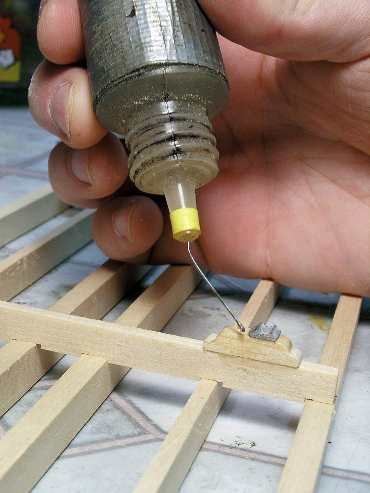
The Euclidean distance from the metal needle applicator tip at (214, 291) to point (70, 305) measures sixty-three millimetres.
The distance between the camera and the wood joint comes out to two hundred nineteen millimetres.
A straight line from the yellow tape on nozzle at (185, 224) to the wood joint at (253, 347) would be thirty-five millimetres long.
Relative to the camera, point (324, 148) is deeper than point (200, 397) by sixty-eight millimetres.
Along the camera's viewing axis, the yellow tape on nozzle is two hundred twenty millimetres out.
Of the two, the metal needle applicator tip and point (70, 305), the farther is point (70, 305).
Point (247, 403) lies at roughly two hundred thirty-three millimetres from the camera.
